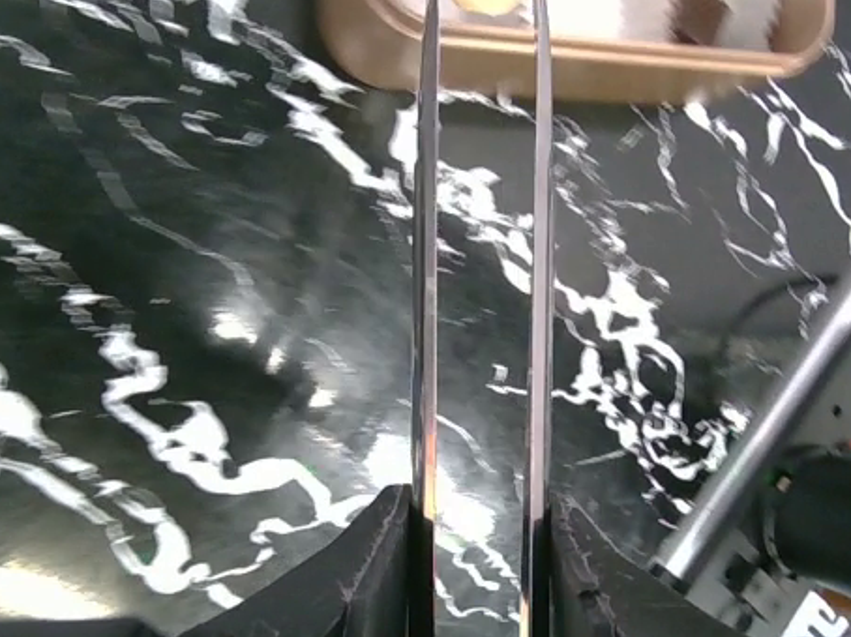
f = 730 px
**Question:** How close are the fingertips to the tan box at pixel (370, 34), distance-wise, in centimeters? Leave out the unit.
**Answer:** 17.0

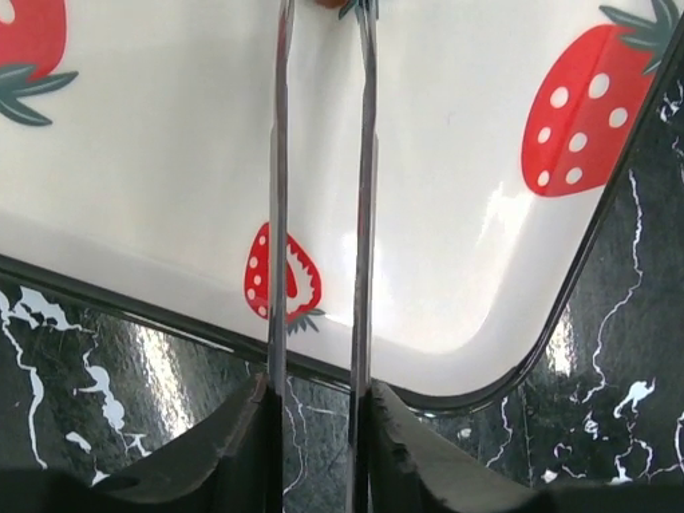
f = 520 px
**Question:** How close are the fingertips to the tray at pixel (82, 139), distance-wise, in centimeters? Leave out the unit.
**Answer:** 12.8

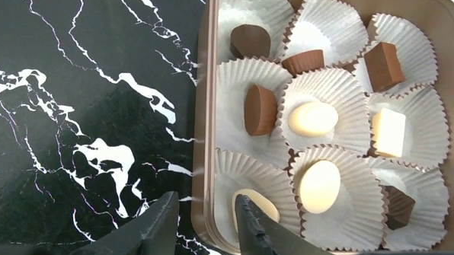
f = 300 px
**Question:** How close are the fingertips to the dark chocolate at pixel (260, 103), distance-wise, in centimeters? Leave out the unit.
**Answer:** 9.2

